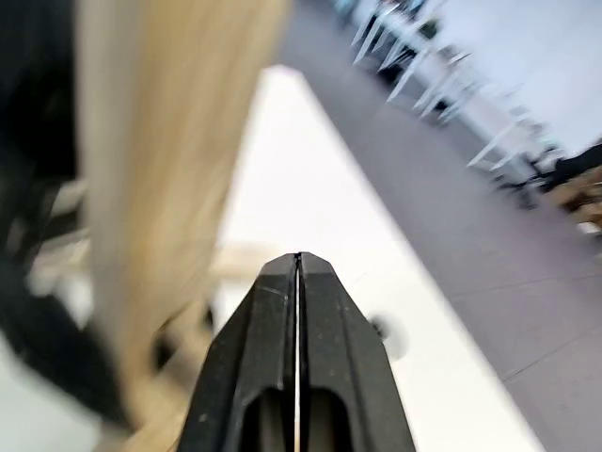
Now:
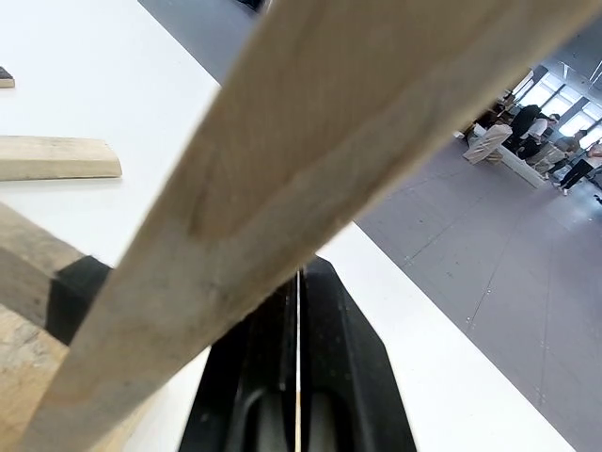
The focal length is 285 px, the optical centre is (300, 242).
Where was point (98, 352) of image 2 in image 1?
out of view
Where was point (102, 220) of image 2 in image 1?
hidden
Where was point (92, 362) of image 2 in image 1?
out of view
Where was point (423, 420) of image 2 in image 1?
out of view
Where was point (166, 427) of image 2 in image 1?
out of view
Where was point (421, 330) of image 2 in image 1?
out of view
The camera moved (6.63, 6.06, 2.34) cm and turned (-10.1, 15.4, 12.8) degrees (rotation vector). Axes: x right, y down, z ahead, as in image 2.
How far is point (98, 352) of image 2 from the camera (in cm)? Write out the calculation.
Match in image 1: out of view, so can't triangulate
Estimated depth ~ 6.8 cm
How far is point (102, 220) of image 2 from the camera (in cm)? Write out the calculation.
Match in image 1: hidden, so can't triangulate
Estimated depth ~ 23.0 cm
